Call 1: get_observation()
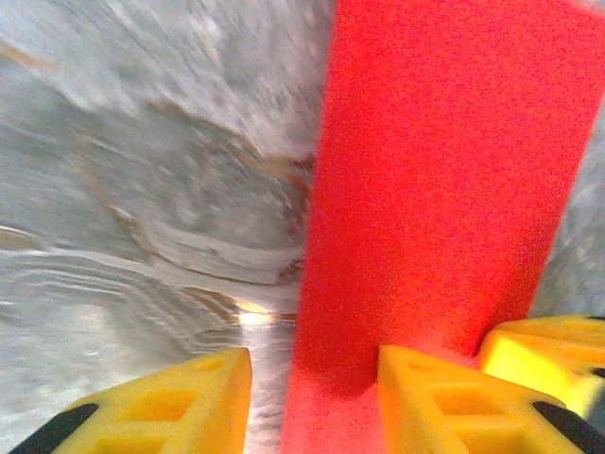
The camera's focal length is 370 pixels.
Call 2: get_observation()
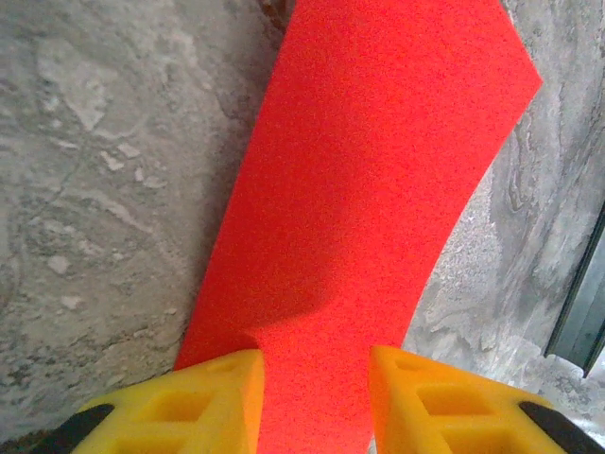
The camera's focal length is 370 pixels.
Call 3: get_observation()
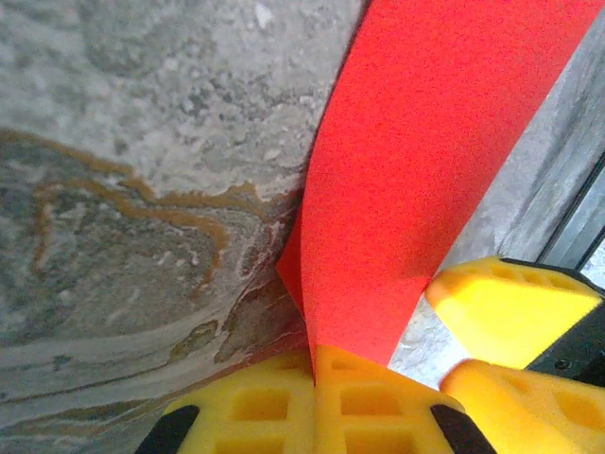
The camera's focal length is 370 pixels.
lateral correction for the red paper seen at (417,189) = Right
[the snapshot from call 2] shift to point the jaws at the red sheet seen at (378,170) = 2 cm right, 4 cm up
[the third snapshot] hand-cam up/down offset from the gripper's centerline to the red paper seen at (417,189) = 4 cm up
